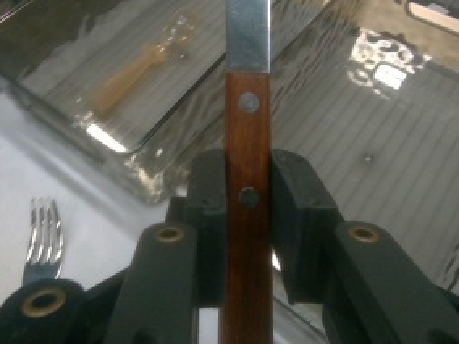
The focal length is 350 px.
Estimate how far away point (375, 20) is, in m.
0.316
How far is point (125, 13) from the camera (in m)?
0.335
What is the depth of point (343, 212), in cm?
24.1
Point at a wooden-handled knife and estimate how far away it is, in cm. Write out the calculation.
Position in the image: (246, 121)
Endpoints: (225, 153), (269, 153)
Size in the image = 269 − 225 = 44 px
Real size ≈ 1.1 cm
Depth = focal length × real size / size in the image = 350 × 1.1 / 44 = 8.8 cm
